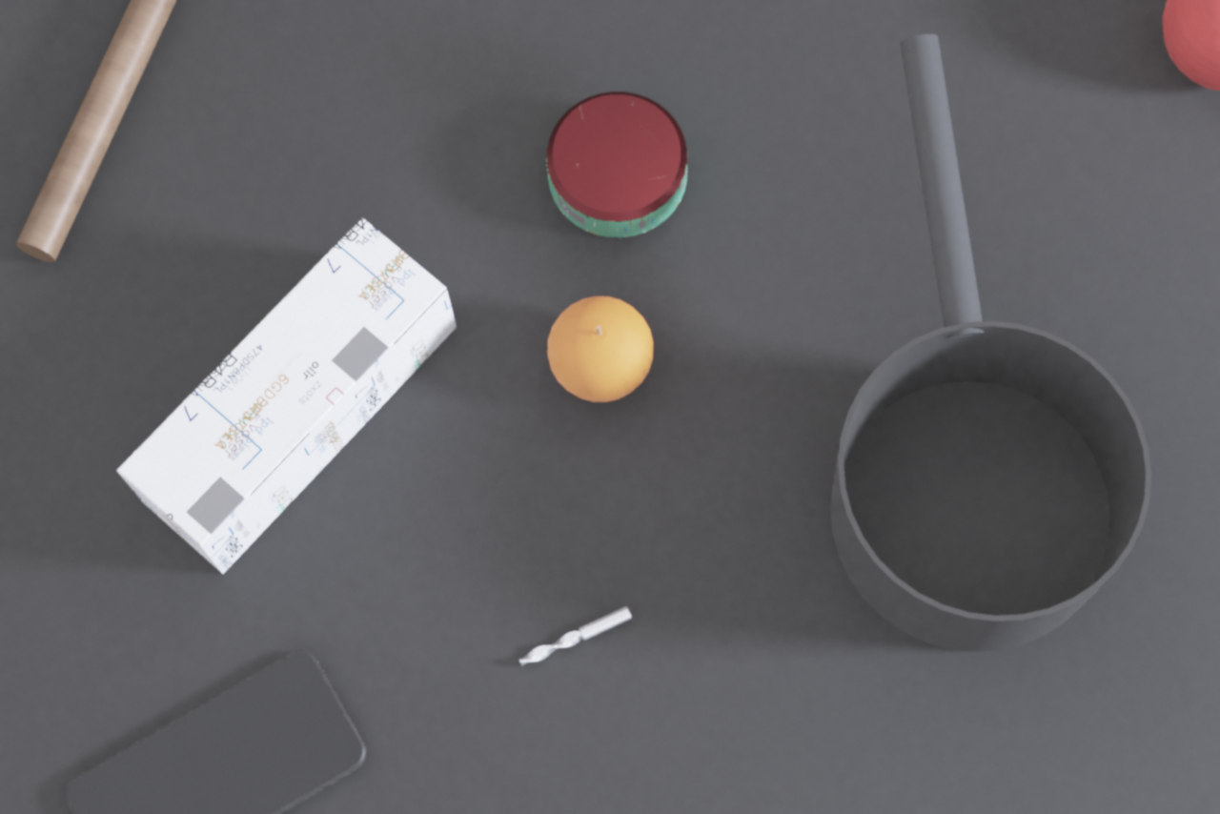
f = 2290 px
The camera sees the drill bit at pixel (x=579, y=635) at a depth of 1.32 m.
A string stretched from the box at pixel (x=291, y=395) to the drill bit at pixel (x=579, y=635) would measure 0.21 m.
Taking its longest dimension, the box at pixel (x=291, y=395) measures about 0.20 m.
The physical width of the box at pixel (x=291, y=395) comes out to 0.09 m.
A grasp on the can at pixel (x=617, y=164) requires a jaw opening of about 0.08 m.
